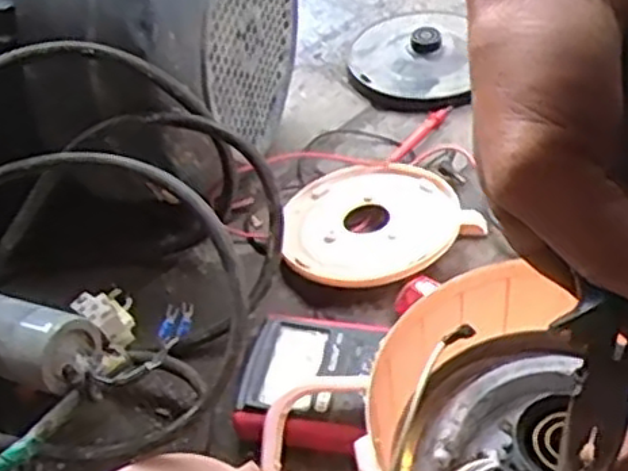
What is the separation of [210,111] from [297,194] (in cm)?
13.6

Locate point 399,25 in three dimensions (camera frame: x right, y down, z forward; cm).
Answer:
(9.0, -21.9, 86.7)

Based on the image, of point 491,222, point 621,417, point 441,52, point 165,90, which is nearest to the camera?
point 621,417

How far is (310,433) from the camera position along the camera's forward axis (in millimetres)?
509

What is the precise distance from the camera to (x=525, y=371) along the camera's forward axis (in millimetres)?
323

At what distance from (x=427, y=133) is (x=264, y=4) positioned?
0.596ft

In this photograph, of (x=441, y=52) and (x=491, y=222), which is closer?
(x=491, y=222)

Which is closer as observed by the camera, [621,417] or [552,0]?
[552,0]

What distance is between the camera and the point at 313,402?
0.51m

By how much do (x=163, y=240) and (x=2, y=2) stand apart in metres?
0.21

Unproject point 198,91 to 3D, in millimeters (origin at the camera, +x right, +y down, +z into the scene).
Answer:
(-78, -97, 565)

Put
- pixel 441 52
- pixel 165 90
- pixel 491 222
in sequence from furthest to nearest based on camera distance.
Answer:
pixel 441 52 > pixel 491 222 > pixel 165 90

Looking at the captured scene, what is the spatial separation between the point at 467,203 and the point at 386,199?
66 millimetres

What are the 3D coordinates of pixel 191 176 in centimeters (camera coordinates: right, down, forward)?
(-9.1, -4.4, 62.5)

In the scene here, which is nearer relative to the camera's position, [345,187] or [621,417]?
[621,417]

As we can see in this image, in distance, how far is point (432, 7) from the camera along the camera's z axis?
898 mm

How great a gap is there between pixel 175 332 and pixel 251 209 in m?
0.24

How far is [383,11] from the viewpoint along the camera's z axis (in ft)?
3.01

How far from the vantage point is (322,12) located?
930 mm

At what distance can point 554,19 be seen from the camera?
22.2 centimetres

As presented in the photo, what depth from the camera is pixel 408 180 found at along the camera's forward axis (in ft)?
2.25

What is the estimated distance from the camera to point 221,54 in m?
0.59

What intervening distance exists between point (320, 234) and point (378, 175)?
3.60 inches
